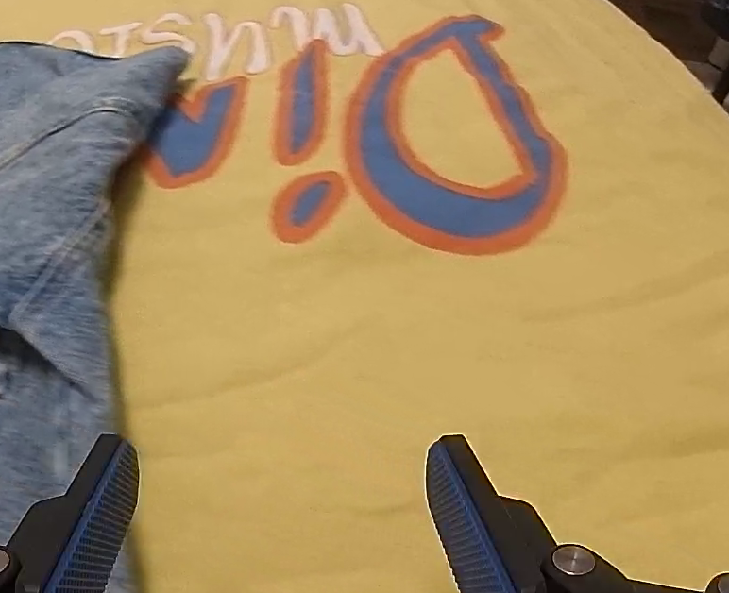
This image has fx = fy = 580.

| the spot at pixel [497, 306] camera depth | 9.7 inches. |
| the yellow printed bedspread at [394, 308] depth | 9.6 inches. |
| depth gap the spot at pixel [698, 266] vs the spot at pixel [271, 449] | 2.8 inches. |
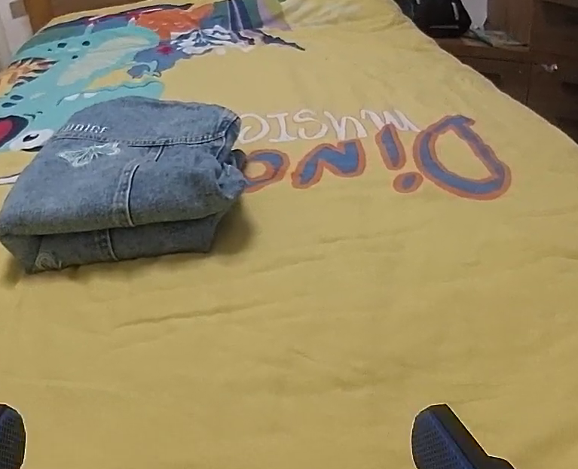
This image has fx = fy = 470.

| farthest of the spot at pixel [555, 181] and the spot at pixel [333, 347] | The spot at pixel [555, 181]. |
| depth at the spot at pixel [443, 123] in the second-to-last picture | 13.0 inches. |
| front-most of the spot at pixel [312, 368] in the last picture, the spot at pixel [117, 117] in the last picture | The spot at pixel [312, 368] in the last picture. |
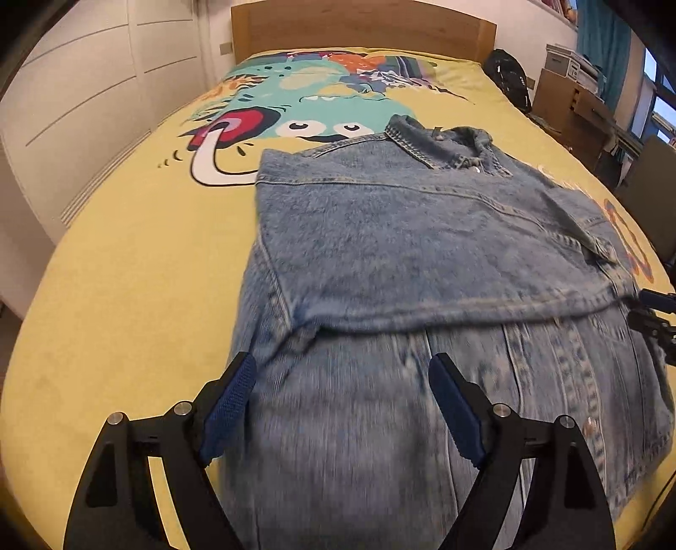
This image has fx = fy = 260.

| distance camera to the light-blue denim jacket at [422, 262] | 7.1 inches. |
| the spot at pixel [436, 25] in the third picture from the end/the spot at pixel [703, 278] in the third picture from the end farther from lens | The spot at pixel [436, 25] in the third picture from the end. |
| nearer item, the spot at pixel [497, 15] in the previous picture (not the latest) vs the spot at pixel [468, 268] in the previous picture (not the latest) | The spot at pixel [468, 268] in the previous picture (not the latest). |
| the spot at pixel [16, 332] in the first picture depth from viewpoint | 8.8 inches. |
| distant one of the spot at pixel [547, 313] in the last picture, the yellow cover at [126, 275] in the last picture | The yellow cover at [126, 275] in the last picture. |
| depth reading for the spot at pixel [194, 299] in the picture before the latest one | 14.8 inches. |
